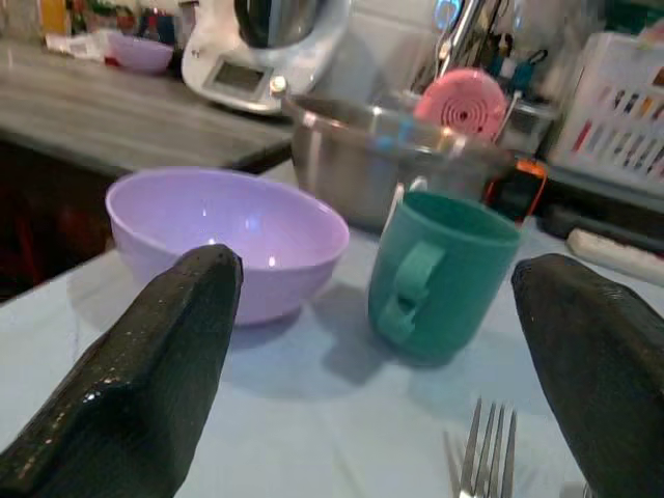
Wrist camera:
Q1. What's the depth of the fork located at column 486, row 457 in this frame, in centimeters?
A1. 20.0

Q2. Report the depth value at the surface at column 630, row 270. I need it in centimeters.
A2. 50.6

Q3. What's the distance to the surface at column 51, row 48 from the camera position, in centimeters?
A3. 96.9

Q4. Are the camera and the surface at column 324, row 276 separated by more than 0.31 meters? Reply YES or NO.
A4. NO

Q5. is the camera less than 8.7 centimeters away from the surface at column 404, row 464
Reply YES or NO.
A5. NO

